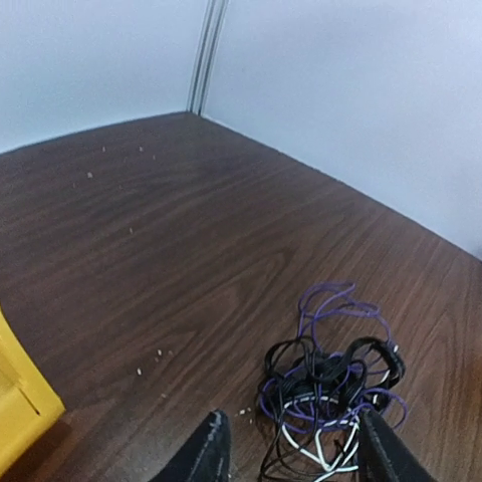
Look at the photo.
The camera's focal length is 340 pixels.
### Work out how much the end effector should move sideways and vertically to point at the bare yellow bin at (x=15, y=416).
left by 14.2 centimetres and down by 4.0 centimetres

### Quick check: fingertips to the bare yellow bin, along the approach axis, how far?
about 0.9 centimetres

